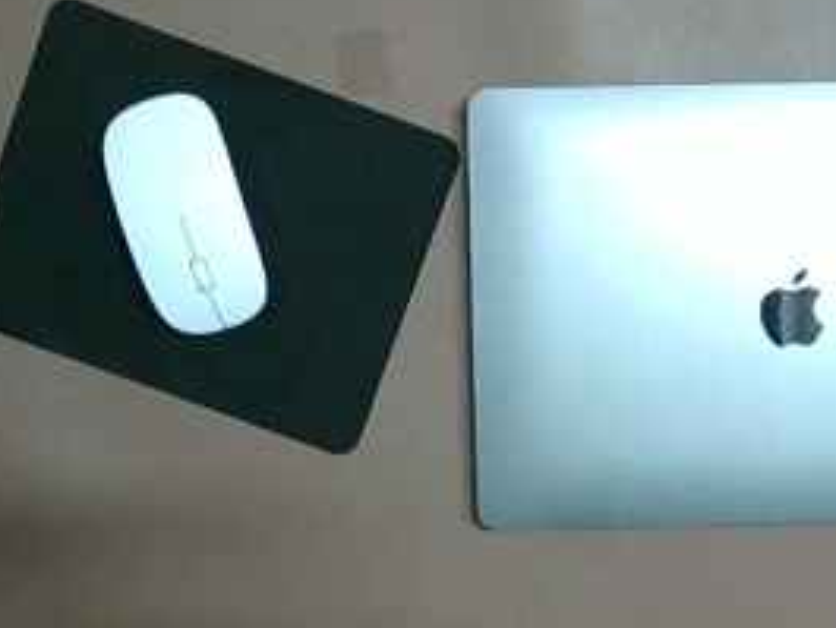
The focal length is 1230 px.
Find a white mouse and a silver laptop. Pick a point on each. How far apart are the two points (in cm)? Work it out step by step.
White mouse: pixel (171, 175), depth ~ 56.4 cm
Silver laptop: pixel (774, 301), depth ~ 58.6 cm
Offset in the image plane ~ 28.9 cm
Depth offset = 58.6 - 56.4 = 2.2 cm
Total distance = sqrt(offset in the image plane**2 + depth offset**2) = sqrt(28.9**2 + 2.2**2) = 29.0 cm
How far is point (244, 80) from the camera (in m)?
0.579
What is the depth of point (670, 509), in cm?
59.8
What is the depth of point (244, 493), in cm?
60.4
